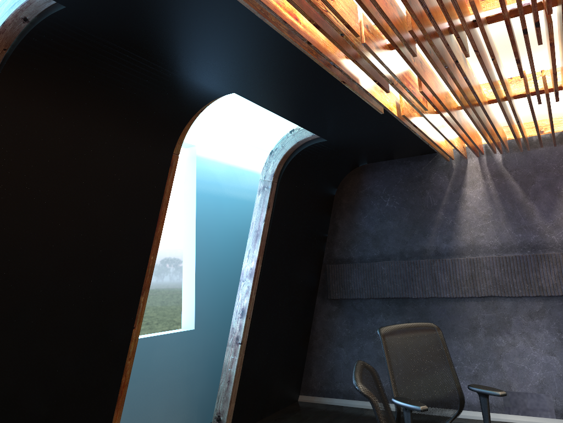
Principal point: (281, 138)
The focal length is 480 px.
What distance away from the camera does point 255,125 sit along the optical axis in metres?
6.44

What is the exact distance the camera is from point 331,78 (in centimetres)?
367

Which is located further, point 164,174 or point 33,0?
point 164,174

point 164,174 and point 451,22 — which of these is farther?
point 164,174

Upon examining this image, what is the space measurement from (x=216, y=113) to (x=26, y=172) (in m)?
3.07

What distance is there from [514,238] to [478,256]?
1.50ft

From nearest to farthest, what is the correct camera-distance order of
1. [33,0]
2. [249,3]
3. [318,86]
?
1. [249,3]
2. [33,0]
3. [318,86]

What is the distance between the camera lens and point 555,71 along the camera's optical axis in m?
3.38

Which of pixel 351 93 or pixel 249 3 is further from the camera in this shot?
pixel 351 93

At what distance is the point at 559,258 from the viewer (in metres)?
5.29

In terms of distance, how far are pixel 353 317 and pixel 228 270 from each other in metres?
1.75

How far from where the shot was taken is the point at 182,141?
417 centimetres

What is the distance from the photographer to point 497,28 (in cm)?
412

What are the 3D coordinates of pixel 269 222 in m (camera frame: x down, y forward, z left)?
(0.95, 5.49, 0.13)

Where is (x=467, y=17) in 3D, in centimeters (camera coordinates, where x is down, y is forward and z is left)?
(-70, 276, -106)

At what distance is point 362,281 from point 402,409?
3.15 meters

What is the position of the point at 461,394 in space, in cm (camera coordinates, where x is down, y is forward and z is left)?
(181, 344, -128)

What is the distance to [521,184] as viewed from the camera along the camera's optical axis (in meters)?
5.67

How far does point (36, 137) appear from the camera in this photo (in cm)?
305

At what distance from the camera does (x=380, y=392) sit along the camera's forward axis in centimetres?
206

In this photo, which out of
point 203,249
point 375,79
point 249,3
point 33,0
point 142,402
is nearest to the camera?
point 249,3

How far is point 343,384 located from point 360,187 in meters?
2.54

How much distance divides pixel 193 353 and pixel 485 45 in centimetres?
456
